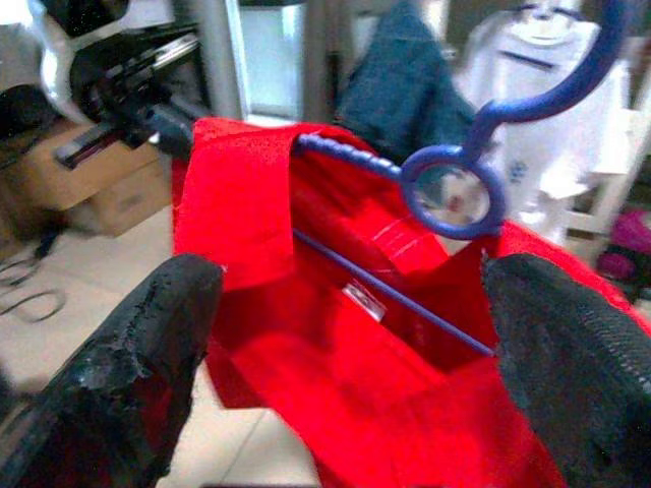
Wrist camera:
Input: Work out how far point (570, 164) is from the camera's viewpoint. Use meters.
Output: Close to 0.723 m.
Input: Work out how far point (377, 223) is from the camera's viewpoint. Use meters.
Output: Close to 0.239 m.
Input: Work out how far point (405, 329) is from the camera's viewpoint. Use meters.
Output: Close to 0.235 m.
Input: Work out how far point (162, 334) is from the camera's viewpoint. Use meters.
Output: Close to 0.067 m.
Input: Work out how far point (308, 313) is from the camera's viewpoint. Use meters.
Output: Close to 0.209 m.
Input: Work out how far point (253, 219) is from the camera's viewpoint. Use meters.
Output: Close to 0.180 m.
